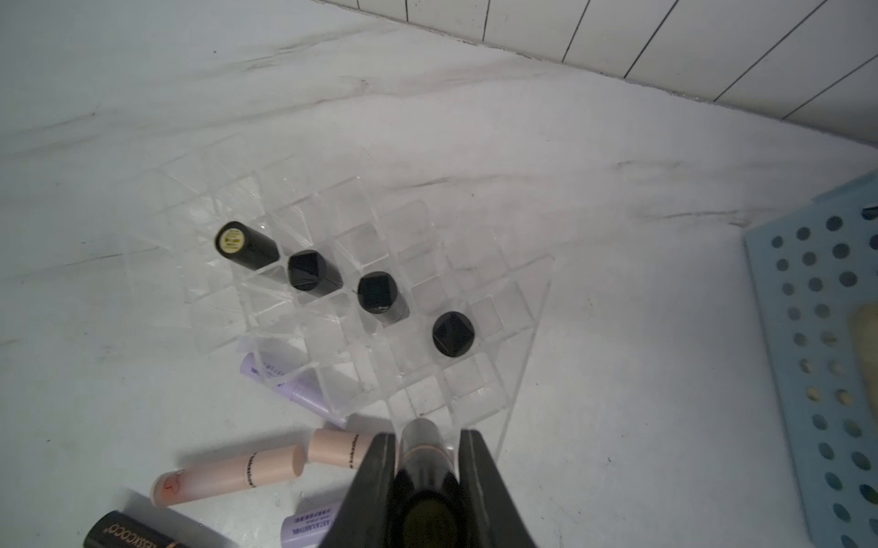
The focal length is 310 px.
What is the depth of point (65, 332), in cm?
23.3
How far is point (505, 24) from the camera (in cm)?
27.7
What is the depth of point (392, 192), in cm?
24.6
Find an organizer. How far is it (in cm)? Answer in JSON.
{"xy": [379, 368], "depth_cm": 21.9}
